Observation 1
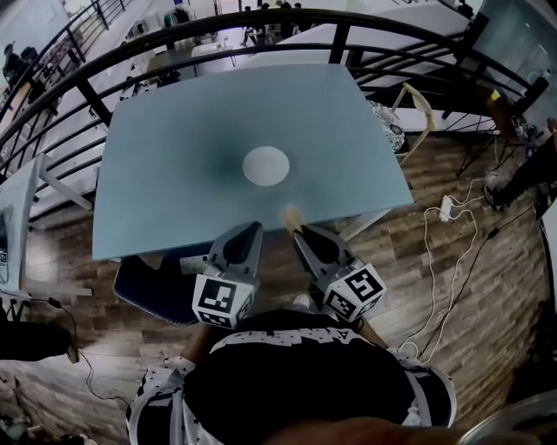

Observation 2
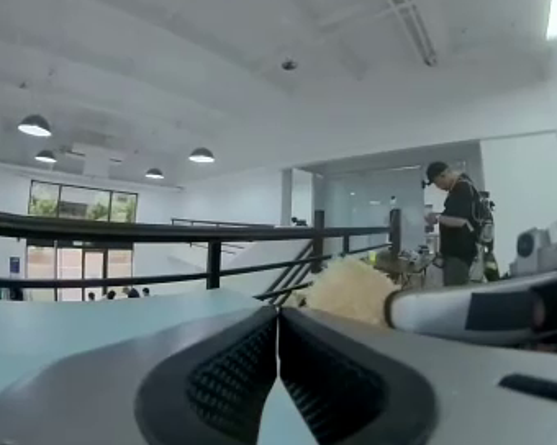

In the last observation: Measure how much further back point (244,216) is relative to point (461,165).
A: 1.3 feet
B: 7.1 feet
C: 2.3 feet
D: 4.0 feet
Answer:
B
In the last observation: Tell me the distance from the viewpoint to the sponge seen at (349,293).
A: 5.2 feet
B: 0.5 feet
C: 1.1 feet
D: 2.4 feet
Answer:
B
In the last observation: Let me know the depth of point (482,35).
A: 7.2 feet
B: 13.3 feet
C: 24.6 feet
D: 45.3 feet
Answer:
A
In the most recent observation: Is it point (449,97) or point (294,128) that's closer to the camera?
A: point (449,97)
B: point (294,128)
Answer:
A
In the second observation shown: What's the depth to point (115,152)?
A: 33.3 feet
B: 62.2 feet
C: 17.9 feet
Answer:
C
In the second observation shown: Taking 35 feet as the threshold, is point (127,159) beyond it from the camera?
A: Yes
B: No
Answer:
B
